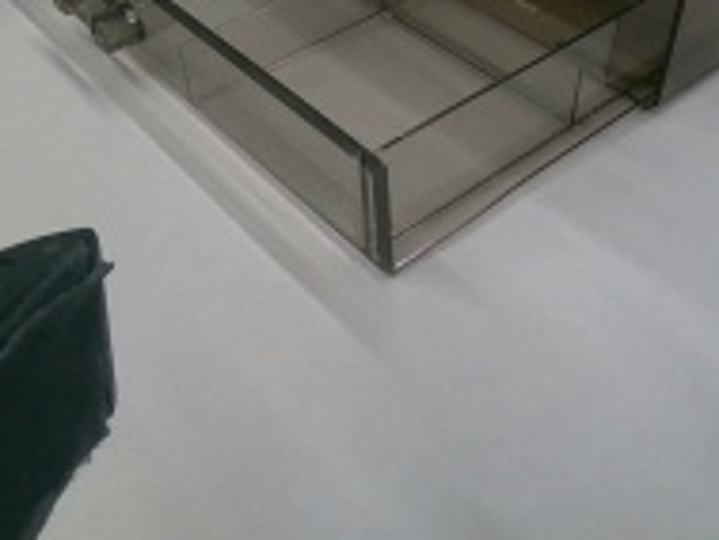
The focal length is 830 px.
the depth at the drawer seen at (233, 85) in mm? 184 millimetres
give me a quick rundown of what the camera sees A transparent, smoky-tinted drawer or open box sits at the top of the view on a plain white surface, with one corner pointing toward the camera. A dark green, rough-edged piece pokes in from the left edge, possibly part of the gripper. The rest of the surface is empty apart from soft shadows.
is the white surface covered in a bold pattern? No, it's plain.
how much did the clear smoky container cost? Can't tell its price from the photo.
